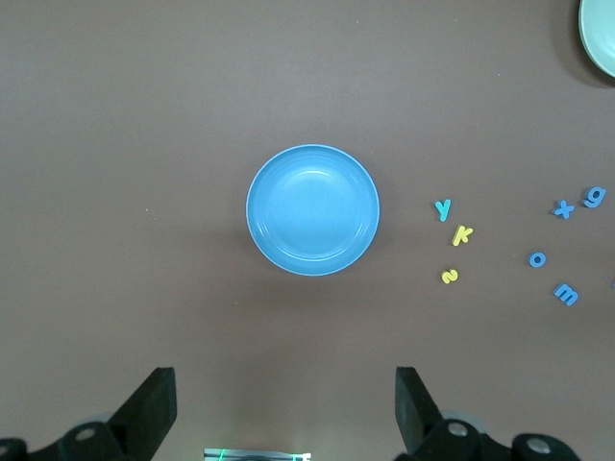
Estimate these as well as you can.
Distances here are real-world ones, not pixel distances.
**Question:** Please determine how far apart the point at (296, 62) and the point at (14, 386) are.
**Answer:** The distance is about 722 millimeters.

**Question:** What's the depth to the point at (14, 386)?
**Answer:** The camera is 646 millimeters from the point at (14, 386).

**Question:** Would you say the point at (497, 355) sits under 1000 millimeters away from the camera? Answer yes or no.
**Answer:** yes

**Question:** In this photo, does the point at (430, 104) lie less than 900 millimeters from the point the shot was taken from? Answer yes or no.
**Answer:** yes

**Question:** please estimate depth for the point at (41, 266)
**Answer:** 599 millimeters, roughly.

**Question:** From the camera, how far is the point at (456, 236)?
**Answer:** Maybe 583 millimeters.

